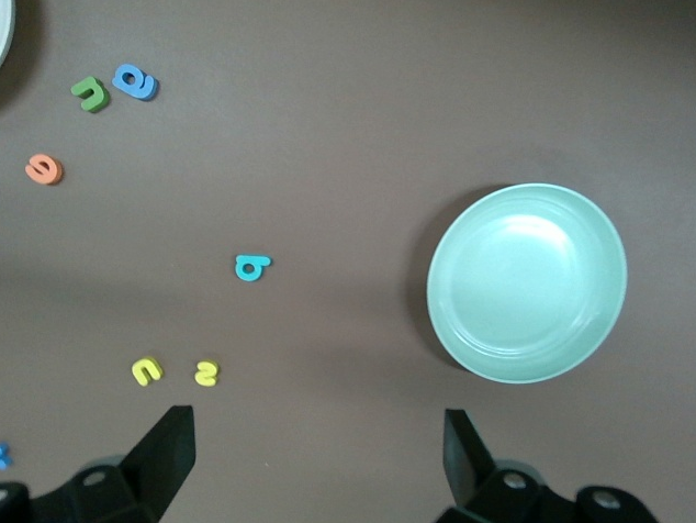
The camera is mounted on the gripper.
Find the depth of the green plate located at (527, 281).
16.8 inches
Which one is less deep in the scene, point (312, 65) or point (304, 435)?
point (312, 65)
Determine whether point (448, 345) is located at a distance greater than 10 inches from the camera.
yes
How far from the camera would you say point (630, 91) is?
15.9 inches
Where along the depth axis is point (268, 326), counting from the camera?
16.8 inches
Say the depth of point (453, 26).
15.3 inches
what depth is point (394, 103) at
15.6 inches
